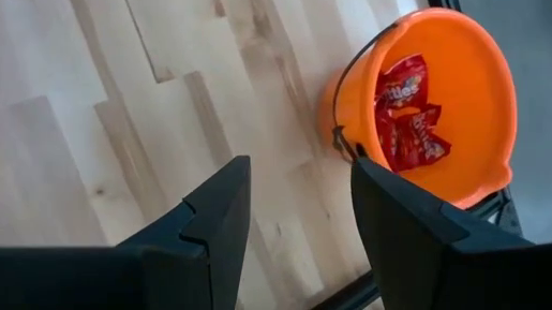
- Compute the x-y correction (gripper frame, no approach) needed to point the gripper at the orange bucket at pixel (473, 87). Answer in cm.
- Move 17.8 cm to the right and 3.6 cm down.
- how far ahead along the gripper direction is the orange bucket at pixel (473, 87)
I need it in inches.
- Estimated 9.0 in.
